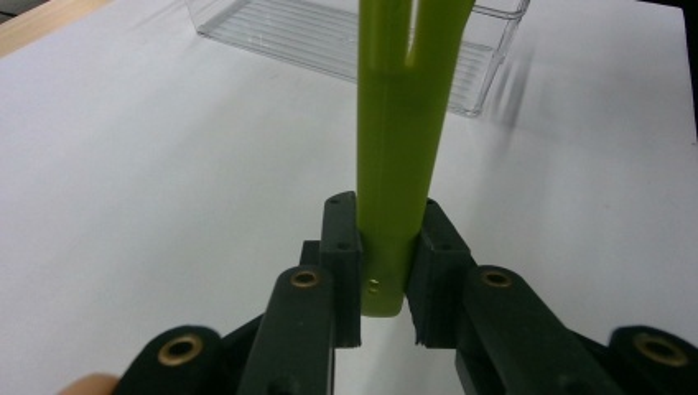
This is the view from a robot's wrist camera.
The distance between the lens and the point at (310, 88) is 27.7 cm.
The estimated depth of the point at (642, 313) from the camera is 17.9 cm.
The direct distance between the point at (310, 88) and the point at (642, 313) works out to 24.9 cm.
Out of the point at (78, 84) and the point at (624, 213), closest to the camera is the point at (624, 213).
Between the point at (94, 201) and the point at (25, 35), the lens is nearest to the point at (94, 201).
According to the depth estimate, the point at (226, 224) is 20.3 cm from the camera.
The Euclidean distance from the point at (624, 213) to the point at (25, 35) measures 50.5 cm.
